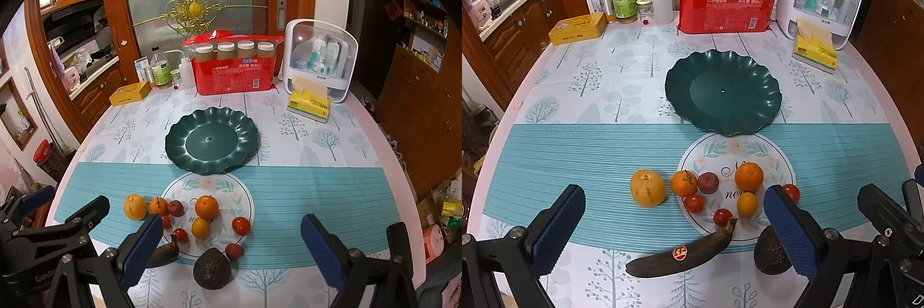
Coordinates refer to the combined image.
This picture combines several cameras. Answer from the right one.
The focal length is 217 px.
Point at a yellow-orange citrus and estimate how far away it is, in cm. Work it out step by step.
Position in the image: (647, 188)
Edges: (631, 192), (664, 183)
Size in the image = √((664 − 631)² + (192 − 183)²) = 34 px
True size ≈ 4.8 cm
Distance from the camera = focal length × true size / size in the image = 217 × 4.8 / 34 = 30.6 cm
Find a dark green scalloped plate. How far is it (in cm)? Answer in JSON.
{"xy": [764, 84], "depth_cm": 43.6}
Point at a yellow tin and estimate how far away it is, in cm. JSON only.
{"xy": [577, 28], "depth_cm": 58.3}
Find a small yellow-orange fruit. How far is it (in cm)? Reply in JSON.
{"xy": [746, 204], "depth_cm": 28.1}
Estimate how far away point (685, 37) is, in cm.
58.1
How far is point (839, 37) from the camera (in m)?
0.51
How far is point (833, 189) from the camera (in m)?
0.30
